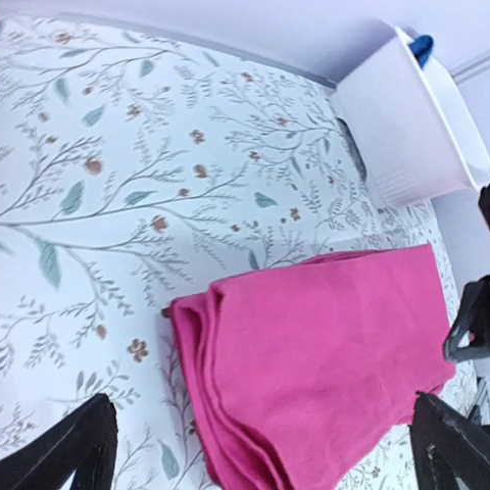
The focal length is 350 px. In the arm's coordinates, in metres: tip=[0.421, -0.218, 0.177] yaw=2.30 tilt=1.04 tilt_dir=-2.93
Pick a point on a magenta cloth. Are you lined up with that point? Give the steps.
Magenta cloth: pixel (309, 356)
Going straight down, the gripper lands at: (107, 386)
Gap right in the picture ≈ 0.172 m
Gap up in the picture ≈ 0.032 m
Picture right, in the arm's axes = (cos(yaw), sin(yaw)) = (cos(2.30), sin(2.30)) = (-0.666, 0.746)
Picture up, in the arm's axes = (-sin(yaw), cos(yaw)) = (-0.746, -0.666)
Move = gap right · picture right + gap up · picture up = 0.172 · (-0.666, 0.746) + 0.032 · (-0.746, -0.666) = (-0.138, 0.107) m
Target = tip + move = (0.421, -0.218) + (-0.138, 0.107) = (0.283, -0.111) m
Length of the move = √((-0.138)² + 0.107²) = 0.175 m
Lined up (within 0.02 m)? 0.175 ≥ 0.02, so no
